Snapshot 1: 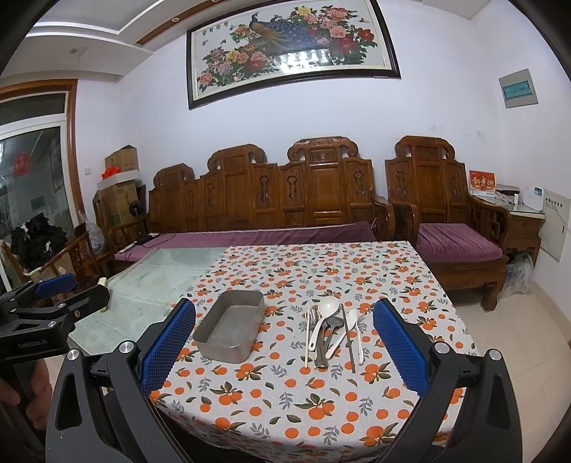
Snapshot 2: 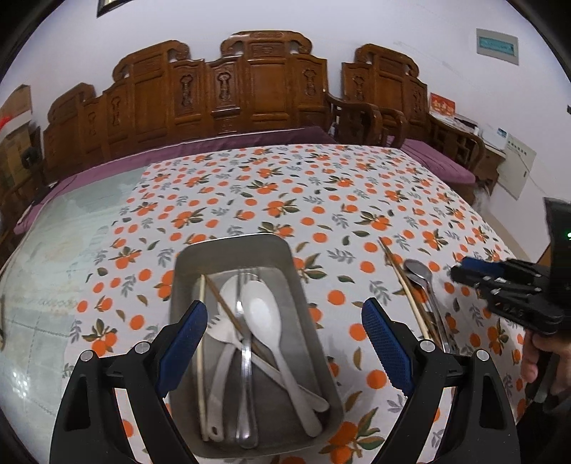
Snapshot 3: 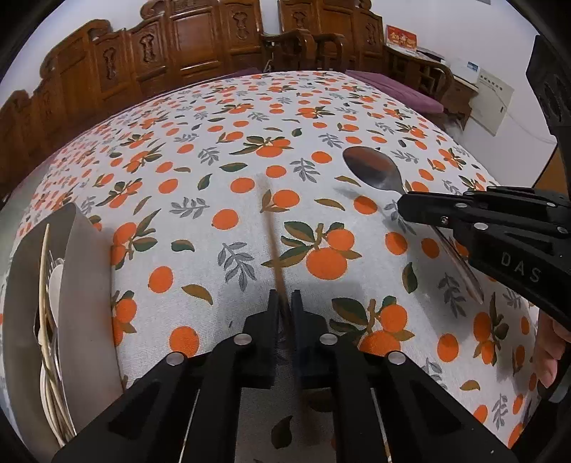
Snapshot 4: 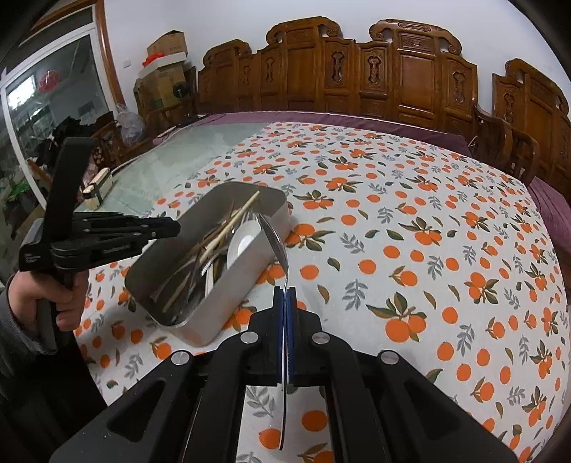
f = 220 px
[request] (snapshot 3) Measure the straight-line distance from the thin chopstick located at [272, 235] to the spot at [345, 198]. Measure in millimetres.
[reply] 72
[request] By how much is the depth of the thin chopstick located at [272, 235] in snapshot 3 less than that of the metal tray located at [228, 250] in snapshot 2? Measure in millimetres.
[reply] 85
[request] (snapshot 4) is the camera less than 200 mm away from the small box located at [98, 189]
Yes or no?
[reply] No
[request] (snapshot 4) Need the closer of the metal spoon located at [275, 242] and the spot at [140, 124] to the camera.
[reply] metal spoon located at [275, 242]
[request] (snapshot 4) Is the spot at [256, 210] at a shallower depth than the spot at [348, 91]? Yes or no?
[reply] Yes
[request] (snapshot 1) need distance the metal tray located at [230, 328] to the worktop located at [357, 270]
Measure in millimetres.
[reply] 449
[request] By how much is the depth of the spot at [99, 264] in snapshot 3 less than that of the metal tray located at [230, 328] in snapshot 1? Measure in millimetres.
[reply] 387
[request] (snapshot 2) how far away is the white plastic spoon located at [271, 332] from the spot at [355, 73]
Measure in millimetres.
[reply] 1466
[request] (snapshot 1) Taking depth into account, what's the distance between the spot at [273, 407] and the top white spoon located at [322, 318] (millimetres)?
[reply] 243
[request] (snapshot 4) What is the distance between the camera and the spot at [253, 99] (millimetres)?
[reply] 1352
